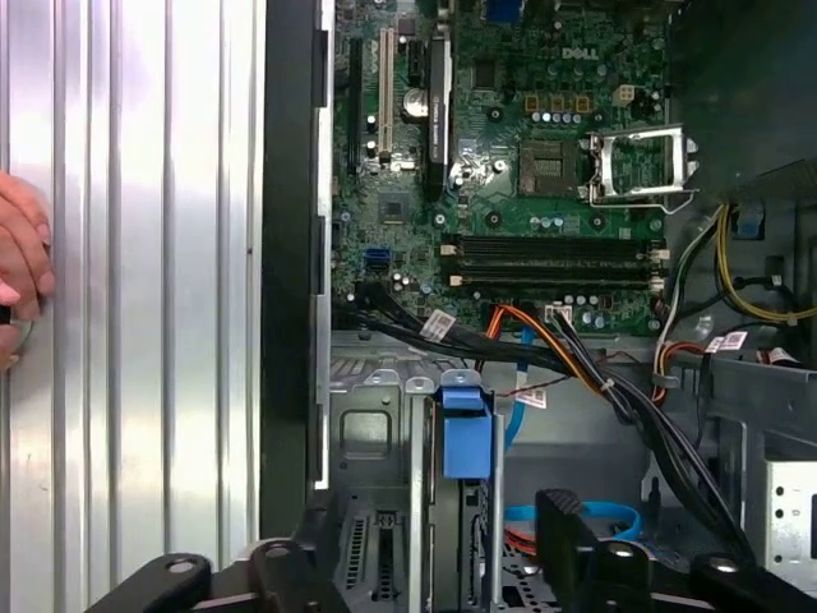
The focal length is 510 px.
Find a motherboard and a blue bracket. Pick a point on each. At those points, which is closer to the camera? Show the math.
Motherboard: pixel (472, 102), depth ≈ 36.0 cm
Blue bracket: pixel (466, 415), depth ≈ 22.2 cm
Comparison: 22.2 < 36.0
Closer to the camera: blue bracket
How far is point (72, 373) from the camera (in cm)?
36.8
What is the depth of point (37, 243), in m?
0.353
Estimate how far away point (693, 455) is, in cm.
28.2
